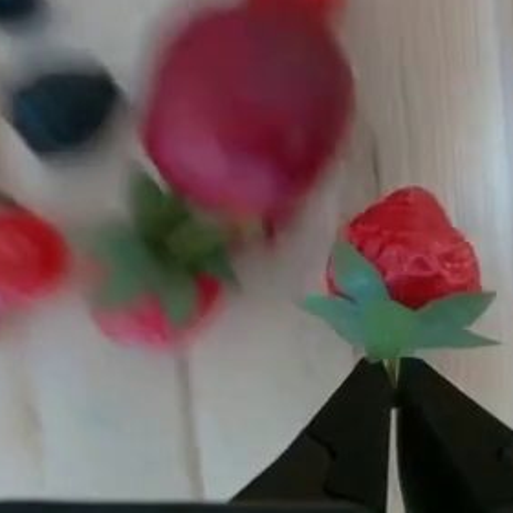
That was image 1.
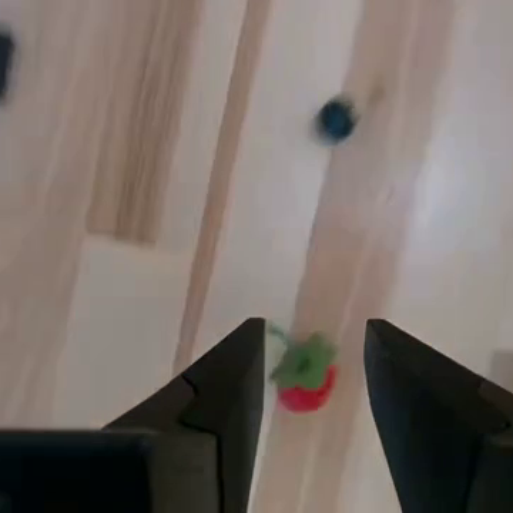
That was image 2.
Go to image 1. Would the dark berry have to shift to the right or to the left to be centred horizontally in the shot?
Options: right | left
right
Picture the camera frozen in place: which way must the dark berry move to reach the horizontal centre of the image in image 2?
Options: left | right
left
